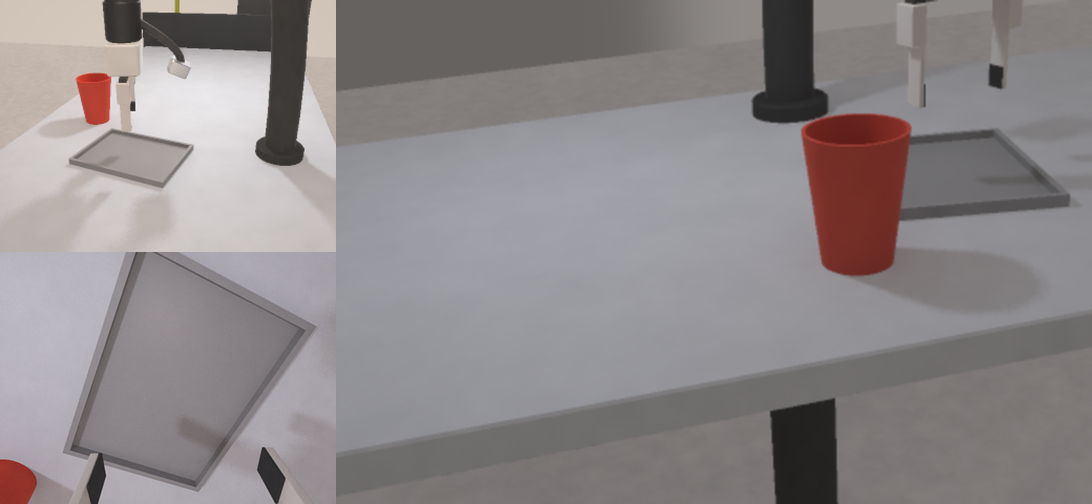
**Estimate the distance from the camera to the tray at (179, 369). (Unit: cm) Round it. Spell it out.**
seventeen centimetres

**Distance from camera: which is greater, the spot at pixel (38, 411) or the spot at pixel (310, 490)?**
the spot at pixel (310, 490)

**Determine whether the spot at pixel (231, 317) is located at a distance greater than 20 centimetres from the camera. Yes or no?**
no

